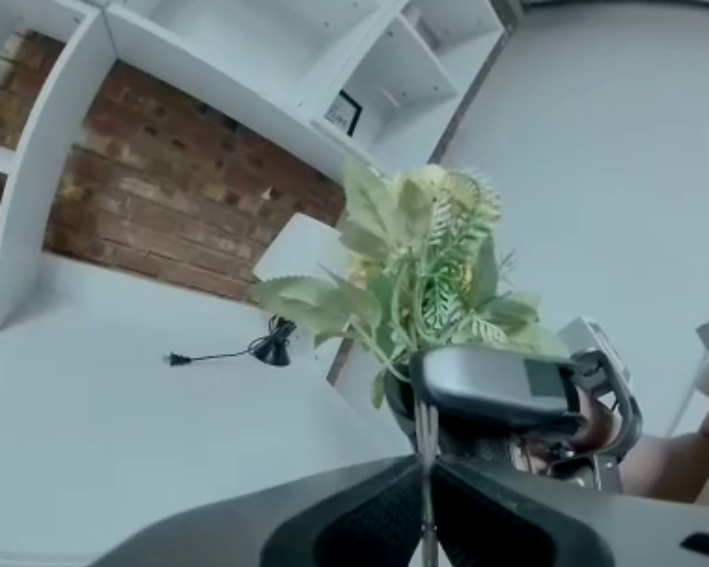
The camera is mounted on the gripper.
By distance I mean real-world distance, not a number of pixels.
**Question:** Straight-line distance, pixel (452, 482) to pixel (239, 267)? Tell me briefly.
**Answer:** Straight line: 0.809m.

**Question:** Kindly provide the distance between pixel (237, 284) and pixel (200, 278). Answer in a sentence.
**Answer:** I get 0.104m.

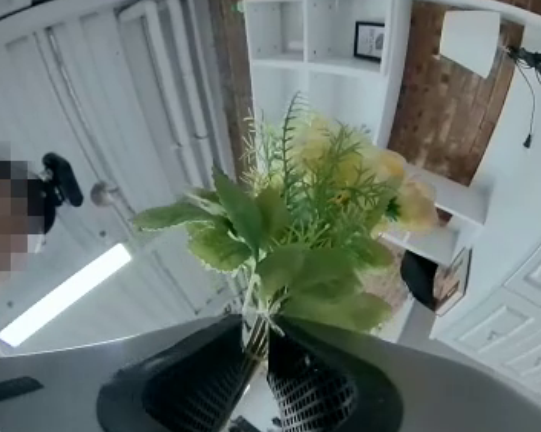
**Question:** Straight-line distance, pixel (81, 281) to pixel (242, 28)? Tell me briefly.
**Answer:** Straight line: 1.909m.

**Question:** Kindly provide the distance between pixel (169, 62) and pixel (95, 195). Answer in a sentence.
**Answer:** I get 0.901m.

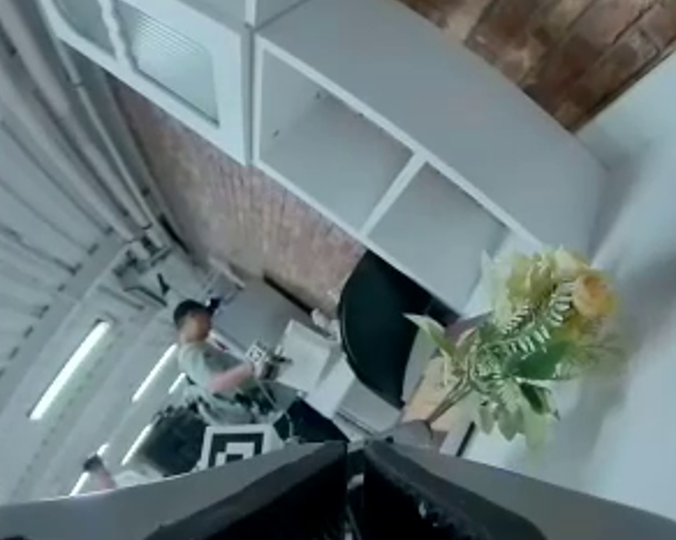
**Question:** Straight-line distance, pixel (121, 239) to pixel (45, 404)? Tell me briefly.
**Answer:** Straight line: 1.658m.

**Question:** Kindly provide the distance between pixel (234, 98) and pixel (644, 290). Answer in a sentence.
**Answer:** I get 0.543m.

